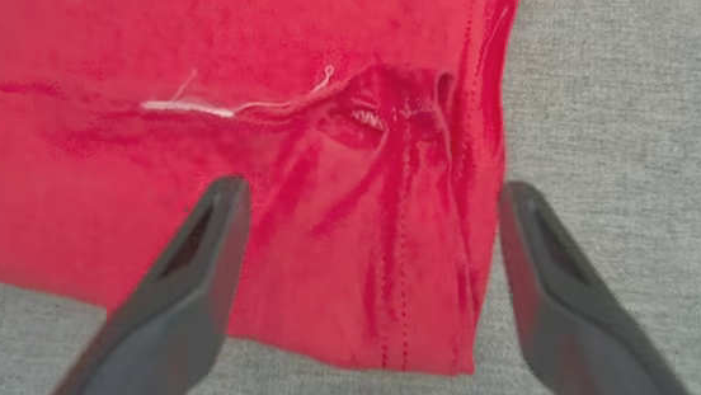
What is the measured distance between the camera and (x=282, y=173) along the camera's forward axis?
0.160 meters

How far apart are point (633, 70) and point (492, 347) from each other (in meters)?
0.081

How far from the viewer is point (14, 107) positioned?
16.9cm

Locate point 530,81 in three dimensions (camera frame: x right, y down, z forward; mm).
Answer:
(48, -31, 163)

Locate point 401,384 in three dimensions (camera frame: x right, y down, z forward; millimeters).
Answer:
(12, 45, 156)

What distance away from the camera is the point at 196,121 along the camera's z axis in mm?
164

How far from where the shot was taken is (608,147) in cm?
15.9

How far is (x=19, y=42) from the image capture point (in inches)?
6.80

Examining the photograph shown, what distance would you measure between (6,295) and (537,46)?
0.156 meters

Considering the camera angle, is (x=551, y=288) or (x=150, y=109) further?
(x=150, y=109)

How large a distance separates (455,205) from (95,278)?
9.2 cm

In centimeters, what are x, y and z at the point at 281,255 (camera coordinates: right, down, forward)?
(-1.7, 1.4, 15.7)

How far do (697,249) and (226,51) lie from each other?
0.428 ft

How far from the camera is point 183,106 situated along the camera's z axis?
0.165 metres

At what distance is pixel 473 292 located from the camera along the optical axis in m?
0.153

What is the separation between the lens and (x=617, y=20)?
16.5cm

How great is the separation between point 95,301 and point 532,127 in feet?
0.393

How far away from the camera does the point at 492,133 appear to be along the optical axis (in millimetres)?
158

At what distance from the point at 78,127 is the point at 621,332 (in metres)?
0.143
